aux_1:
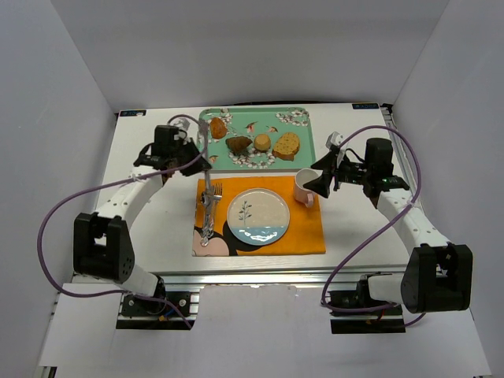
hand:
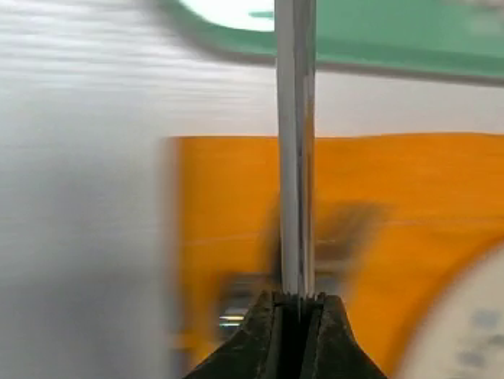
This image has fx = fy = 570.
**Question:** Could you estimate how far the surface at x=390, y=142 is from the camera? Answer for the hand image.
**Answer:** About 26.8 centimetres.

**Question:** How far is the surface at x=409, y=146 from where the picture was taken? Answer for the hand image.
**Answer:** About 27.1 centimetres.

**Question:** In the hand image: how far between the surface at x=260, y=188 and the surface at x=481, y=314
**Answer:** About 15.0 centimetres.

